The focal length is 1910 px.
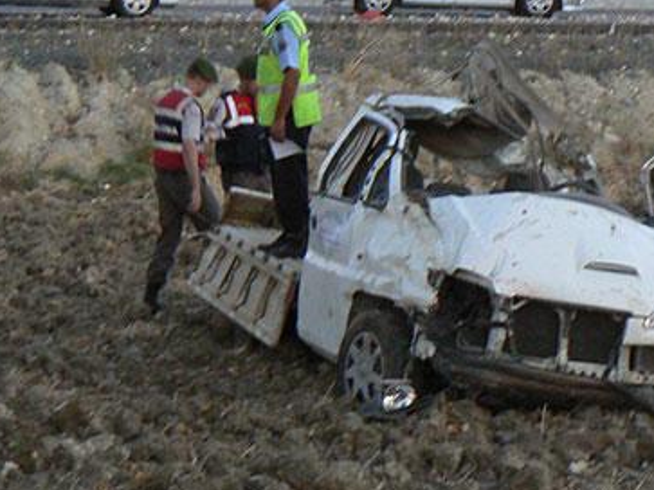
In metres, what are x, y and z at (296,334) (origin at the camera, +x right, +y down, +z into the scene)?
(-0.19, 0.54, 11.66)

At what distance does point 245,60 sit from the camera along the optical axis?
44.1ft

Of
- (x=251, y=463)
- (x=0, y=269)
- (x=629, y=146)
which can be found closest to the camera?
(x=251, y=463)

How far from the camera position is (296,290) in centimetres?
1146

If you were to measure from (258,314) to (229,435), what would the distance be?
6.86ft

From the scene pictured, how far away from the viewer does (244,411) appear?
10.0 meters

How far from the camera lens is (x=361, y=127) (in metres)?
11.3

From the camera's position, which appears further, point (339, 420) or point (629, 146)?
point (629, 146)

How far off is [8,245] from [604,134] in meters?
6.89

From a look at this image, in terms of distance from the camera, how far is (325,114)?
19416 millimetres

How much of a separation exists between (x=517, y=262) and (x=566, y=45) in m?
12.7

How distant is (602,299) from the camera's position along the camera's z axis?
31.2ft

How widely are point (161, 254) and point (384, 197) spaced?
280 cm

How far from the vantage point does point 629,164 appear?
61.8 feet

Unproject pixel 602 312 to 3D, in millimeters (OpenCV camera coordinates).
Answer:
(1386, 341, 9592)

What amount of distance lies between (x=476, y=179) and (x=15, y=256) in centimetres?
483

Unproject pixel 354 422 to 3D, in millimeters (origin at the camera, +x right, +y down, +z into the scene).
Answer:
(134, 878, 9493)

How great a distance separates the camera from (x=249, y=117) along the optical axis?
44.5ft

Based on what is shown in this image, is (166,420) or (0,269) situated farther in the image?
(0,269)

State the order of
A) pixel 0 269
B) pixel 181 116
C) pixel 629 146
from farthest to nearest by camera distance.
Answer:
1. pixel 629 146
2. pixel 0 269
3. pixel 181 116

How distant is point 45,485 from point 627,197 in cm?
935

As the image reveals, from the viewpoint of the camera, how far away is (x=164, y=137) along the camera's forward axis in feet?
41.4
